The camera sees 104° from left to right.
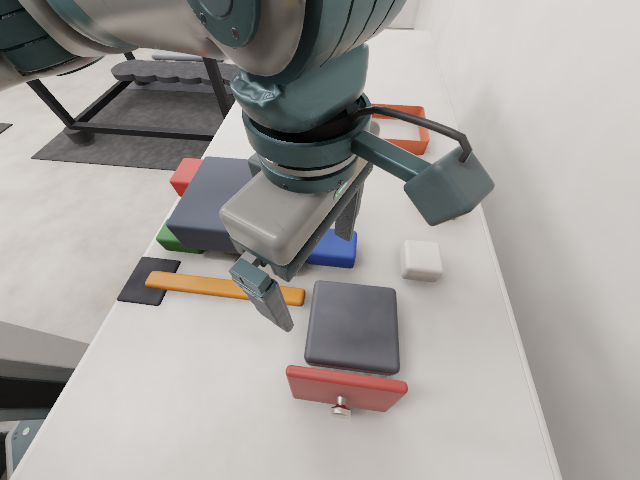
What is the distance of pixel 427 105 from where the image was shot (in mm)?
855

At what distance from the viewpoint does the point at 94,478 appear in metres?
0.34

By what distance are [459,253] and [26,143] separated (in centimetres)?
354.5

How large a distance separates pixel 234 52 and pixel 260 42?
17 mm

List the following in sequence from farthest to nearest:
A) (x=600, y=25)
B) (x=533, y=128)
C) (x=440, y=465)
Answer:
1. (x=533, y=128)
2. (x=600, y=25)
3. (x=440, y=465)

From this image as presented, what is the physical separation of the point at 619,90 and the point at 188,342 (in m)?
1.29

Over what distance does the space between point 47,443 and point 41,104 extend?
3816 millimetres

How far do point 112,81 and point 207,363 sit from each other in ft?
12.79

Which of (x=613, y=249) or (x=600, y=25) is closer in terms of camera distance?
(x=613, y=249)

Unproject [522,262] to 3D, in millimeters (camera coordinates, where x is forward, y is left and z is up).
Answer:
(1029, -836, -93)

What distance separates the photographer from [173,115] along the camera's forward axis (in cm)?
245.4

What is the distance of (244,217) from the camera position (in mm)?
137

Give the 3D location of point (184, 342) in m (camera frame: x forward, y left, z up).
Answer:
(0.442, 0.240, -0.182)

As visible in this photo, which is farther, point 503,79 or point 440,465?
point 503,79

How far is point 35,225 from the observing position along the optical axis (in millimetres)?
1740

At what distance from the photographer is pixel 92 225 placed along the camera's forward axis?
1733 millimetres

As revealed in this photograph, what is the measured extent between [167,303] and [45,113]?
11.563 feet

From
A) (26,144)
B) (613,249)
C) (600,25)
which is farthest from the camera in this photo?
(26,144)

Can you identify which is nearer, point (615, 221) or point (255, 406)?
point (255, 406)

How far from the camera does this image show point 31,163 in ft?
6.91

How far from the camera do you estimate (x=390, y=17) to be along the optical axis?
100 mm

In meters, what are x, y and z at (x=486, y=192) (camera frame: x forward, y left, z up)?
(0.100, -0.067, 0.019)

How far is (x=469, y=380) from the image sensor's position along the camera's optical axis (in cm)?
40.4
